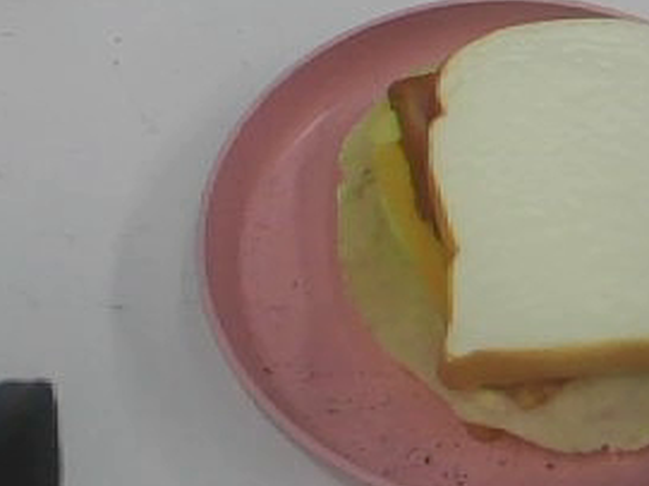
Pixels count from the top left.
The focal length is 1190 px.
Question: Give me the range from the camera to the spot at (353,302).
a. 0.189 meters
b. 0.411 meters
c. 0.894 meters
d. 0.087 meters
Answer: b. 0.411 meters

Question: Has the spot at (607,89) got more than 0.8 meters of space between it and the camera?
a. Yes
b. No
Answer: b. No

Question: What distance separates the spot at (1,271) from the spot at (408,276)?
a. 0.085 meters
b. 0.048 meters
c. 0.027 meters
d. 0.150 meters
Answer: d. 0.150 meters

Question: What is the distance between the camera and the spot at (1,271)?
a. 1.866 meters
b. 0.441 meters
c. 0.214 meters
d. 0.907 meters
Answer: b. 0.441 meters

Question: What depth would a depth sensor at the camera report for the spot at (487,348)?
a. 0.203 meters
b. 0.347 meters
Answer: b. 0.347 meters

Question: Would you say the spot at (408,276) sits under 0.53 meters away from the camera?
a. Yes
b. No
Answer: a. Yes

